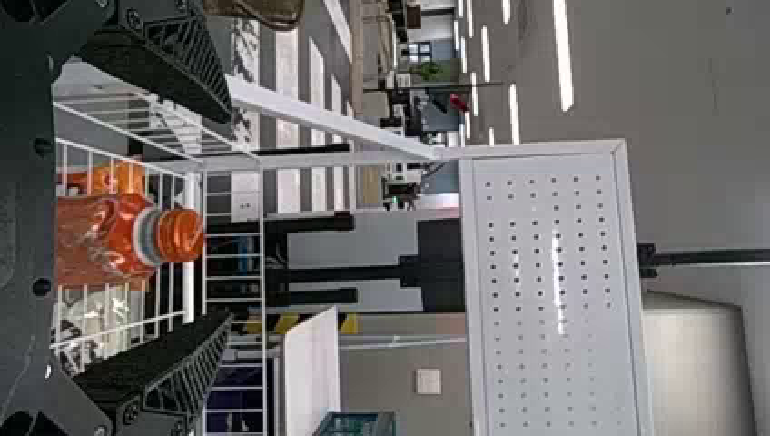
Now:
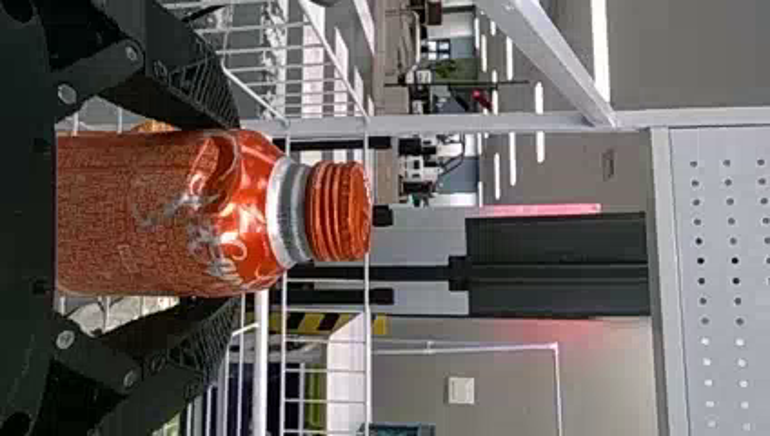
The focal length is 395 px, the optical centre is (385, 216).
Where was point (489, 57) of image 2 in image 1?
[469, 58]
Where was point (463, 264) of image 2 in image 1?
[413, 263]
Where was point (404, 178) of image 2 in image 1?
[387, 181]
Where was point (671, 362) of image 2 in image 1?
[472, 326]
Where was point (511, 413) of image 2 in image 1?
hidden
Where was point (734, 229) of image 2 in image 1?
[515, 231]
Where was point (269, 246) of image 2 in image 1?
[136, 255]
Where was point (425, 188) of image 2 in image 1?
[410, 189]
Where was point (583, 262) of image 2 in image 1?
hidden
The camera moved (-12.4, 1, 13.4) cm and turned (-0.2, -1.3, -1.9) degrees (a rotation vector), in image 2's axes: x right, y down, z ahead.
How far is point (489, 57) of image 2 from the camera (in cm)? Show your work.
In image 1: (469, 58)
Lens distortion: small
Without the rotation = (469, 58) rotated by (0.2, 1.3, 1.9) degrees = (484, 59)
Parallax in x = 484 - 489 = -5 px, too small to triangulate
Estimated depth ≈ 755.4 cm
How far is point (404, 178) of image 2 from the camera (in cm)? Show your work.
In image 1: (387, 181)
Lens distortion: small
Without the rotation = (387, 181) rotated by (0.2, 1.3, 1.9) degrees = (397, 180)
Parallax in x = 397 - 404 = -7 px, too small to triangulate
Estimated depth ≈ 799.4 cm
